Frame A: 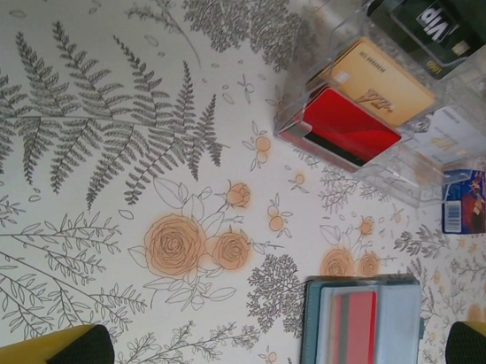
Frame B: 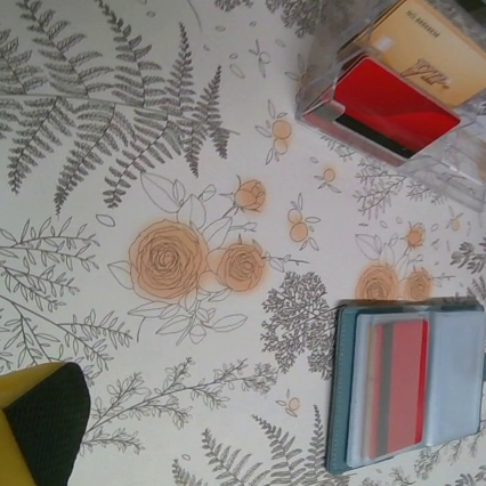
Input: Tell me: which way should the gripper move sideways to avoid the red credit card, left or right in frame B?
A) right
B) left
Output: B)
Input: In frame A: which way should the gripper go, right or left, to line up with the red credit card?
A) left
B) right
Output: B)
